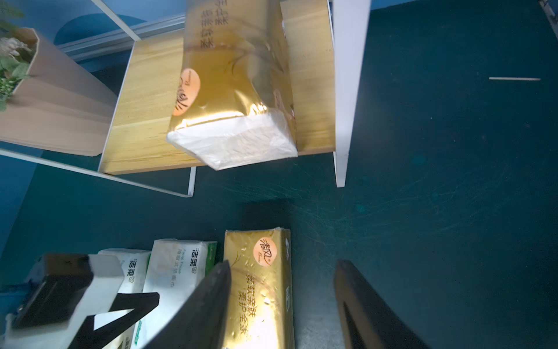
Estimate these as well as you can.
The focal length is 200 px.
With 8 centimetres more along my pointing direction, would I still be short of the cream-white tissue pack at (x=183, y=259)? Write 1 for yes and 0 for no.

1

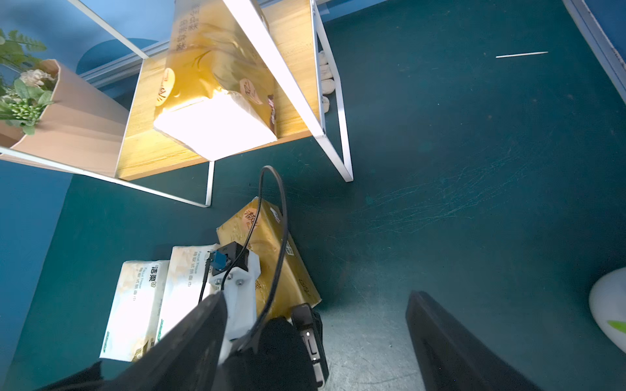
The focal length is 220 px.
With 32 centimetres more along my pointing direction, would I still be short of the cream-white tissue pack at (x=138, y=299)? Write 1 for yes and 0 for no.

0

